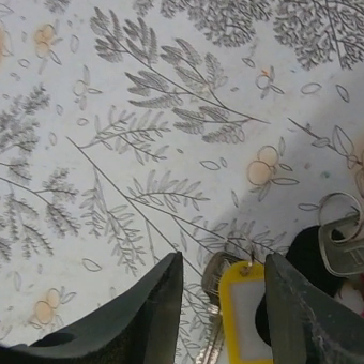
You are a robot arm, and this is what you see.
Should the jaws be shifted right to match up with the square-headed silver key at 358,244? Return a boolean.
True

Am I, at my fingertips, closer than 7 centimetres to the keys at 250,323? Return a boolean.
True

